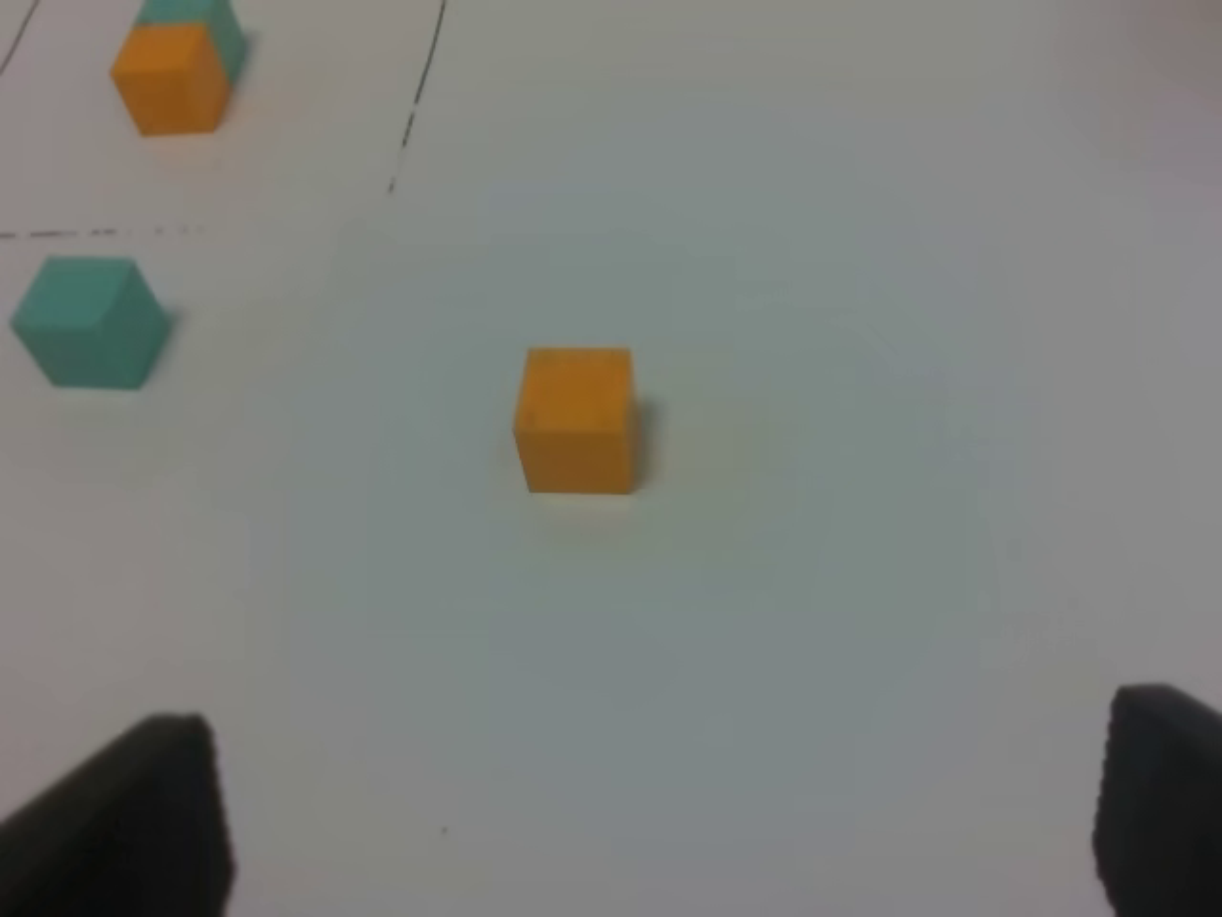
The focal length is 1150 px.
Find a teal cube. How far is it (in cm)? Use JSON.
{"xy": [90, 323], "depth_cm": 47.1}
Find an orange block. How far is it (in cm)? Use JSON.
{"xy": [575, 421], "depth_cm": 41.0}
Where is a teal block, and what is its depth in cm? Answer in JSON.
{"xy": [235, 42], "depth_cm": 63.3}
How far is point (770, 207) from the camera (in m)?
0.54
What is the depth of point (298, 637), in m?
0.41
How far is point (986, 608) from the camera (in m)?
0.39
